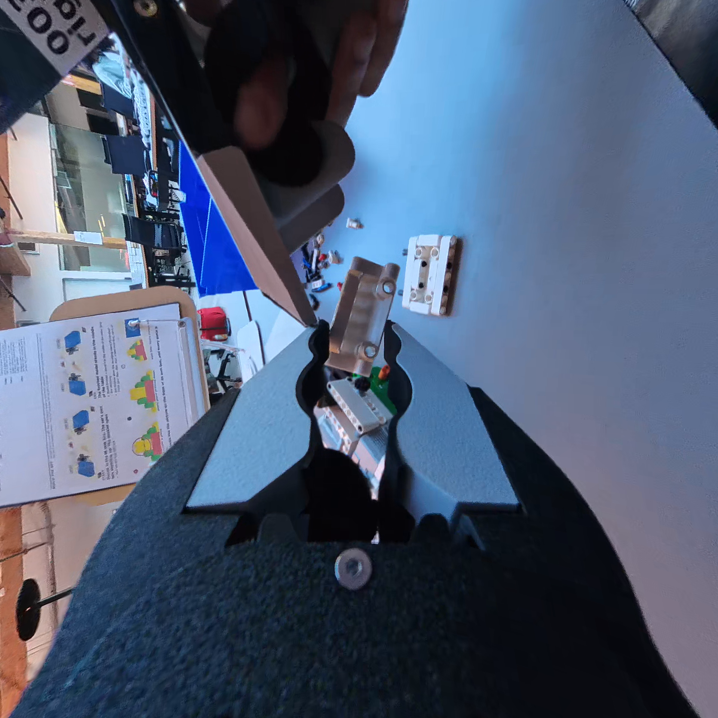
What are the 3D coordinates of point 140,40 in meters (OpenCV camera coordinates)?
(-0.061, -0.089, 0.084)

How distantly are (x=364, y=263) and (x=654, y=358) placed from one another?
0.138 metres

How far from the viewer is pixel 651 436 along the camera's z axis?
139 millimetres

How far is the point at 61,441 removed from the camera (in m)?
0.488

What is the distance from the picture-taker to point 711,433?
0.123 metres

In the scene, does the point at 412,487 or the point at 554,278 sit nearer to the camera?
the point at 412,487

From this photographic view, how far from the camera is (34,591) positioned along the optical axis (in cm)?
233.0

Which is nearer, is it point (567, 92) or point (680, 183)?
point (680, 183)

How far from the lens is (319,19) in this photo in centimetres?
11.2

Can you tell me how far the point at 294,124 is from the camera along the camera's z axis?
11.3 centimetres

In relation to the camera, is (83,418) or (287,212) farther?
(83,418)

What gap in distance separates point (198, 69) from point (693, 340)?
207 millimetres

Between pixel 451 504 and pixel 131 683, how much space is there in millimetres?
56

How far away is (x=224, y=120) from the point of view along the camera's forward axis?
10.2 centimetres

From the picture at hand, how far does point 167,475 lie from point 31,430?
65.0 centimetres

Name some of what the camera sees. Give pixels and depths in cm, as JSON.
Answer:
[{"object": "clipboard", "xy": [97, 396], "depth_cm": 49.5}, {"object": "white-tan sub-assembly", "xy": [431, 274], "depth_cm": 22.2}, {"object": "grey table", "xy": [563, 350], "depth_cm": 16.4}]

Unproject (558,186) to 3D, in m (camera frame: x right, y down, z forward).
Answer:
(0.104, -0.090, 0.157)

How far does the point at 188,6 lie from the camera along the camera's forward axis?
0.380 ft
